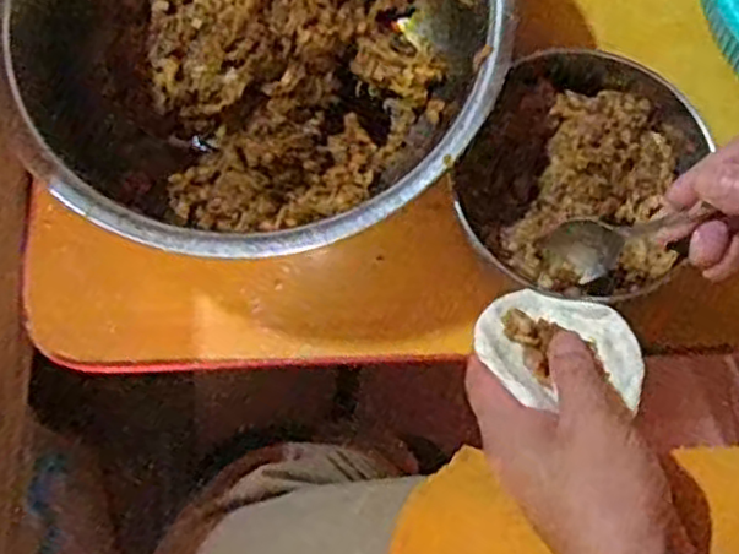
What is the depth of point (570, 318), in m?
0.40
